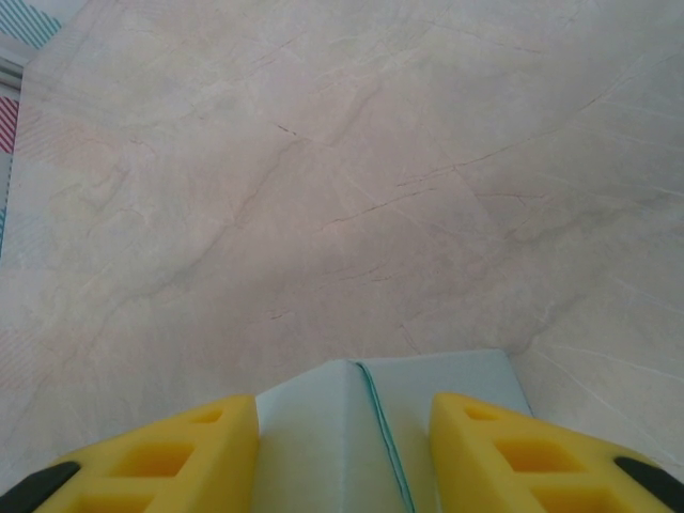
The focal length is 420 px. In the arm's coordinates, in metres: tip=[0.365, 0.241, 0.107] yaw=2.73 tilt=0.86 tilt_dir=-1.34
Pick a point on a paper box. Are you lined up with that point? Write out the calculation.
Paper box: pixel (362, 428)
Spot straight below the gripper: (343, 416)
Offset right in the image ≈ 0.005 m
Offset up in the image ≈ -0.002 m
Image right, in the arm's axes = (cos(yaw), sin(yaw)) = (cos(2.73), sin(2.73)) = (-0.916, 0.400)
Image up, in the arm's axes = (-sin(yaw), cos(yaw)) = (-0.400, -0.916)
Move = offset right × image right + offset up × image up = 0.005 × (-0.916, 0.400) + (-0.002) × (-0.400, -0.916) = (-0.004, 0.004) m
New position = tip + move = (0.365, 0.241) + (-0.004, 0.004) = (0.361, 0.245) m
Distance to move = √((-0.004)² + 0.004²) = 0.006 m
Lined up (within 0.02 m)? 0.006 < 0.02, so yes
